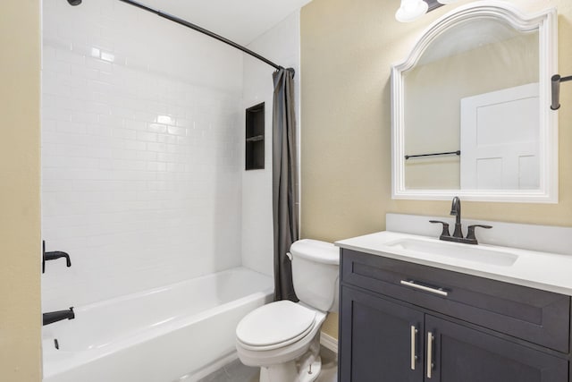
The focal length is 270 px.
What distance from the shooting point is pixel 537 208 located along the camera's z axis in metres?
1.13

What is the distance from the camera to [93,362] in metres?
1.22

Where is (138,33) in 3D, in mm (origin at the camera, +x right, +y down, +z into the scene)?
(-1109, -1186, 2016)

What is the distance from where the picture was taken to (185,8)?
204 centimetres

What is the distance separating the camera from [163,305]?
2.10m

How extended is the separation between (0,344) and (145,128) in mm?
1841

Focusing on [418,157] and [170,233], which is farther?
[170,233]

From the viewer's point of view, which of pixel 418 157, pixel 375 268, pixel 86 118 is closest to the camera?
pixel 375 268

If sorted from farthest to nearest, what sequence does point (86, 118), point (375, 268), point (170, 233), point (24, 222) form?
point (170, 233)
point (86, 118)
point (375, 268)
point (24, 222)

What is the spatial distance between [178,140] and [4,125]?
71.8 inches

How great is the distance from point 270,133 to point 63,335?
1987mm

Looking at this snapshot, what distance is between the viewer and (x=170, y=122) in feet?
7.13

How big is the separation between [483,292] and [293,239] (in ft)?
4.31

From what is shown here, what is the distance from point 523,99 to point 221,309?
1932mm

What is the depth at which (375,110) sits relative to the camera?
5.42 feet

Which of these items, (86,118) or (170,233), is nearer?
(86,118)

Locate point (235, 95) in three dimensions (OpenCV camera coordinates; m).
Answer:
(-0.49, -0.92, 2.58)

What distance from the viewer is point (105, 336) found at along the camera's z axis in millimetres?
1786

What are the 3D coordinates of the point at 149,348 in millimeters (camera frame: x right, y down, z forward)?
(-710, 820, 1393)

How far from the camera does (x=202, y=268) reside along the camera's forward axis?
238 centimetres

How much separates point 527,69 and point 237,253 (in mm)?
2407

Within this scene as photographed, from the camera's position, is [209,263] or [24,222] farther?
[209,263]

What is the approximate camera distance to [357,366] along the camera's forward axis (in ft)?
3.91
